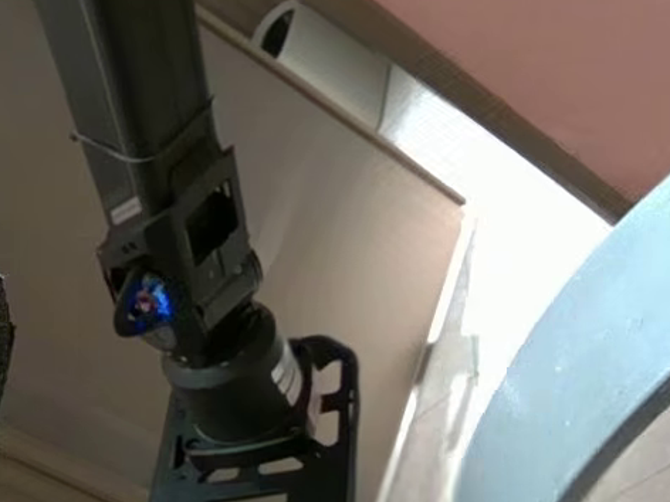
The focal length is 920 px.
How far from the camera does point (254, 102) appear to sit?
1308 mm

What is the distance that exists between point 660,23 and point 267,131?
735mm

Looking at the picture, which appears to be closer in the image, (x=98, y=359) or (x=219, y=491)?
(x=219, y=491)

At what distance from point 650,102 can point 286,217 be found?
69.3 centimetres

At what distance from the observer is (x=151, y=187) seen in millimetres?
493

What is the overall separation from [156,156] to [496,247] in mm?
974

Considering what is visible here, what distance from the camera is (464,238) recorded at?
4.870ft

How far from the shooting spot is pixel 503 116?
0.69 metres

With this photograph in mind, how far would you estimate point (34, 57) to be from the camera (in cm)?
109.9

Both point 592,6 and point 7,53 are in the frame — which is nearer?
point 592,6

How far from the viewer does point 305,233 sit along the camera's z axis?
132.6 cm

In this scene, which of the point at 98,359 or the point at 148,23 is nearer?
the point at 148,23

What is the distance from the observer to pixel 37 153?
42.46 inches

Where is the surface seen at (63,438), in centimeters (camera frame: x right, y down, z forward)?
(-32.2, 22.2, 105.2)

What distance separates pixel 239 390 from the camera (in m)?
0.60

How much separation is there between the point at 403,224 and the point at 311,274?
19.5cm

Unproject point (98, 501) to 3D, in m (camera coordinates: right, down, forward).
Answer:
(-0.285, 0.301, 1.066)

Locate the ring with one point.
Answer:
(647, 289)
